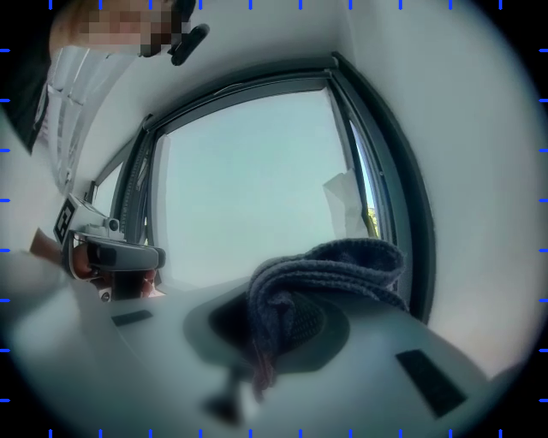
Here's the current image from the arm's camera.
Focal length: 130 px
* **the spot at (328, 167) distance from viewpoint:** 13.9 inches
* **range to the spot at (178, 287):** 17.1 inches
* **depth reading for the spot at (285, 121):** 15.0 inches
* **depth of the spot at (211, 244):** 15.9 inches
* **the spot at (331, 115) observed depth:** 14.1 inches
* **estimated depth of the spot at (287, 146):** 14.8 inches
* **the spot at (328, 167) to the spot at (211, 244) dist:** 17.5 inches
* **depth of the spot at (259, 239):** 14.8 inches
